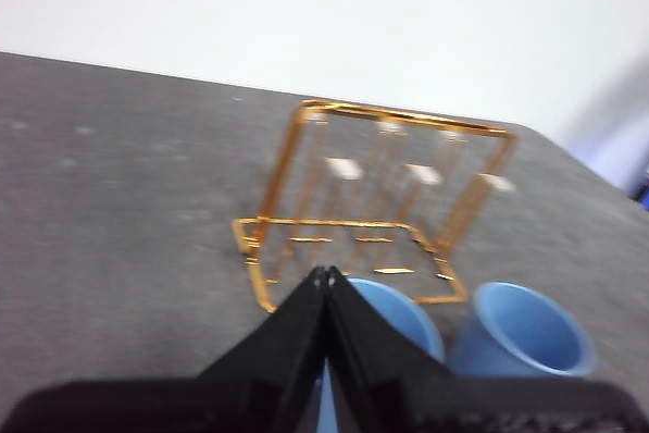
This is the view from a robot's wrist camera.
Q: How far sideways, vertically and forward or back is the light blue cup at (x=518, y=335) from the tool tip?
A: Go 0.154 m right, 0.179 m down and 0.211 m forward.
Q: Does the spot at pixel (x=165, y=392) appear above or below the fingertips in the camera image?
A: In the camera image, the spot at pixel (x=165, y=392) is below the fingertips.
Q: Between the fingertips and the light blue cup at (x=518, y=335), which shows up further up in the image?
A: In the image, the fingertips appear further up.
